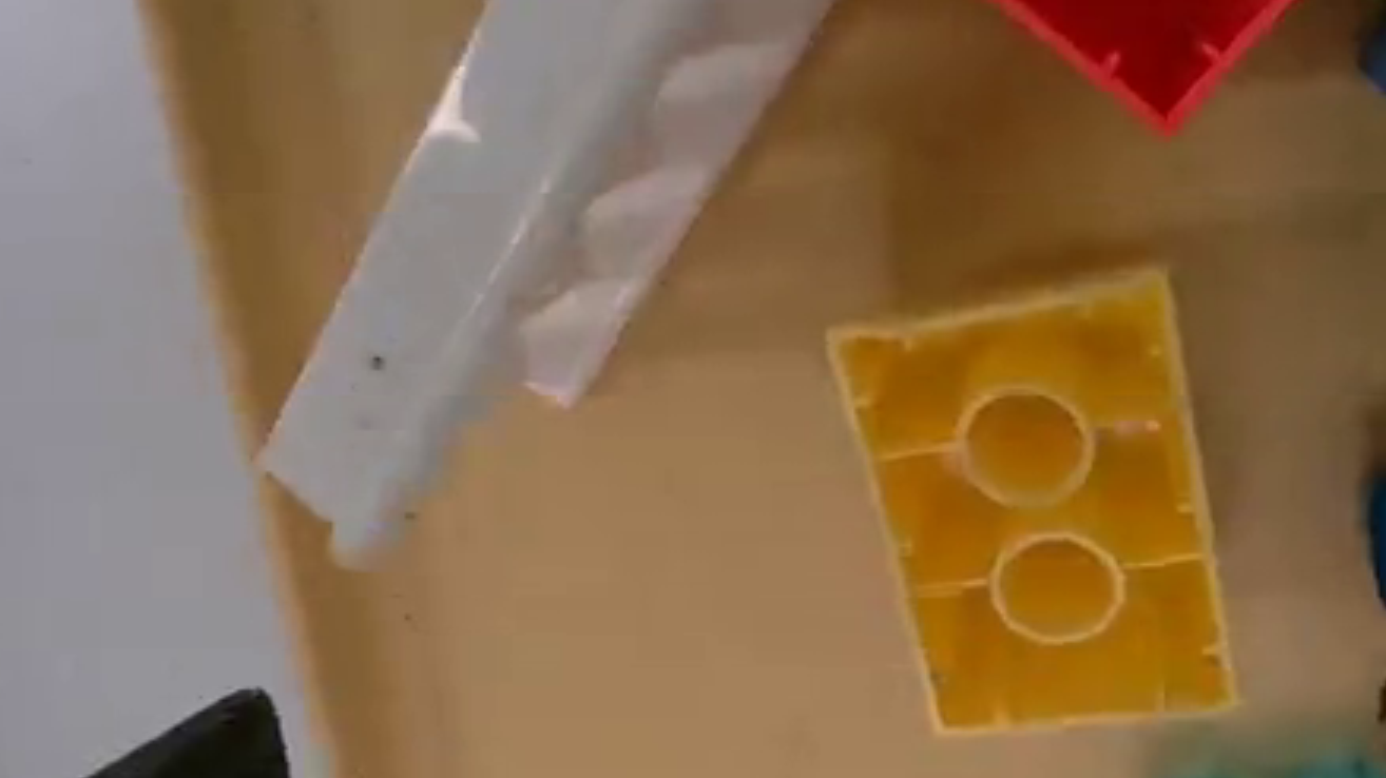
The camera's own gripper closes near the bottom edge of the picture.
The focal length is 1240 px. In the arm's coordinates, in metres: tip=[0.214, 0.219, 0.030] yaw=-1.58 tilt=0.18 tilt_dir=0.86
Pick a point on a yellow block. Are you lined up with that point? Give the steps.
Yellow block: pixel (1036, 501)
Where the gripper would land: (886, 545)
Gap right in the picture: about 0.014 m
Gap up in the picture: about 0.006 m
Picture right, in the arm's axes = (cos(yaw), sin(yaw)) = (cos(-1.58), sin(-1.58)) = (-0.009, -1.000)
Picture up, in the arm's axes = (-sin(yaw), cos(yaw)) = (1.000, -0.009)
Move = gap right * picture right + gap up * picture up = 0.014 * (-0.009, -1.000) + 0.006 * (1.000, -0.009) = (0.006, -0.014) m
Goal = tip + move = (0.214, 0.219) + (0.006, -0.014) = (0.220, 0.205) m
Length of the move = sqrt(0.006^2 + (-0.014)^2) = 0.015 m
Lined up (within 0.02 m)? 0.015 < 0.02, so yes
